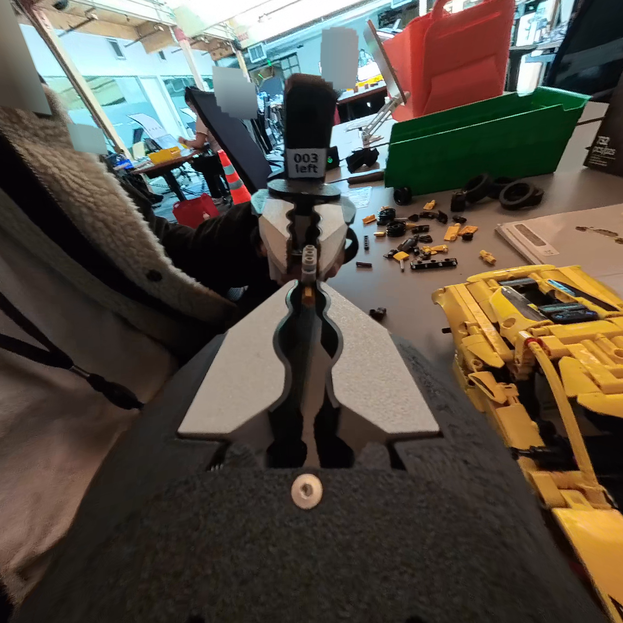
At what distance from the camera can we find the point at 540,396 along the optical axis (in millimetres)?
166

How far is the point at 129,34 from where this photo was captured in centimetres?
477.8

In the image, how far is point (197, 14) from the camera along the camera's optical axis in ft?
15.095

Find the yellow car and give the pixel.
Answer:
(539, 364)

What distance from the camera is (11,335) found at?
0.664ft

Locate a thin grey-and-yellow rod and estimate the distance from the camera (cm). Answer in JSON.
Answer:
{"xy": [308, 266], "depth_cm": 13.5}

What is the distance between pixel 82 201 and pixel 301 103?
0.211 metres

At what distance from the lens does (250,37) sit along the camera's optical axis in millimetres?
4892

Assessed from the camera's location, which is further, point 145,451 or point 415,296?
point 415,296

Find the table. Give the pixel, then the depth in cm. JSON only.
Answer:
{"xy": [397, 286], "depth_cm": 33.1}

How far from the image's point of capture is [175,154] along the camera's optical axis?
295.3 cm

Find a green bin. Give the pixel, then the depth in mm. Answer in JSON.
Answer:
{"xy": [478, 148], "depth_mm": 444}

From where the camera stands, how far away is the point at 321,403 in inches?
9.23

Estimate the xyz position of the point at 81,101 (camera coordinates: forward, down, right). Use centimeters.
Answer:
(436.2, -351.1, -383.6)

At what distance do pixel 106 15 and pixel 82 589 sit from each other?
7.617 m

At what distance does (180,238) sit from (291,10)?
661.0 cm

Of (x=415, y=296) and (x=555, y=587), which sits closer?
(x=555, y=587)

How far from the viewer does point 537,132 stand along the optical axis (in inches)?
16.26

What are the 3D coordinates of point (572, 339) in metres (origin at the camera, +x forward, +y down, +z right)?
(0.152, 0.017, 0.152)

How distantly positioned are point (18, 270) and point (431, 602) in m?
0.329

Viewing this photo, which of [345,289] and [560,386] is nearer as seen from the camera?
[560,386]
